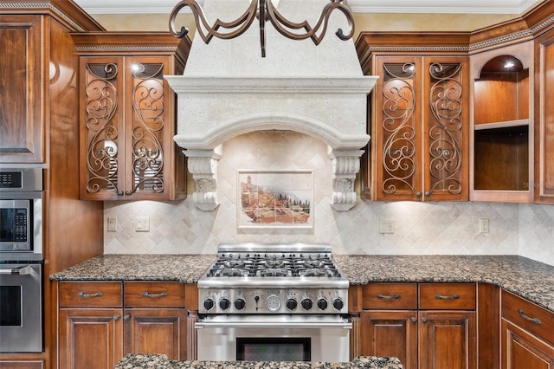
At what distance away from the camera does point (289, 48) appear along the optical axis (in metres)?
2.47

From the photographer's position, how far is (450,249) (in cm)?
289

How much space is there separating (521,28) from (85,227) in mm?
3269

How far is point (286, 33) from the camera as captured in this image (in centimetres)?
127

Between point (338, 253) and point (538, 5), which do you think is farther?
point (338, 253)

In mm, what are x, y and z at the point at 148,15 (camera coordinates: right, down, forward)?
(-1066, -1404, 2975)

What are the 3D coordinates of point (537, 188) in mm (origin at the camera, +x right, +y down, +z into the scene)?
(1639, 25, 2260)

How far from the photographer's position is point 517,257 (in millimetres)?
2785

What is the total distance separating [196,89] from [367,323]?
188cm

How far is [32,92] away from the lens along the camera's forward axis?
2221mm

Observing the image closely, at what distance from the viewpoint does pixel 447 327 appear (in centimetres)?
221

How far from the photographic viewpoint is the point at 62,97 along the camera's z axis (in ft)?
7.80

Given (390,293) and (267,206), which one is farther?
(267,206)

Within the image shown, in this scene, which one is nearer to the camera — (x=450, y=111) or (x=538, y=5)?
(x=538, y=5)

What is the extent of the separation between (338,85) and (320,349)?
5.53 feet

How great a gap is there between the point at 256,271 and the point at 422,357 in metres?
1.15

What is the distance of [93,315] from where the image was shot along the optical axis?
2.25m

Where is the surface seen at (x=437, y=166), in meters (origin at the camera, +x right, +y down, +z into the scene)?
(1.14, -0.13, 2.55)

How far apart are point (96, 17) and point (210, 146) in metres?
1.62

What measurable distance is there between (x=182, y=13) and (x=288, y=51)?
1.12 metres

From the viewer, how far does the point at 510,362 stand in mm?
2051
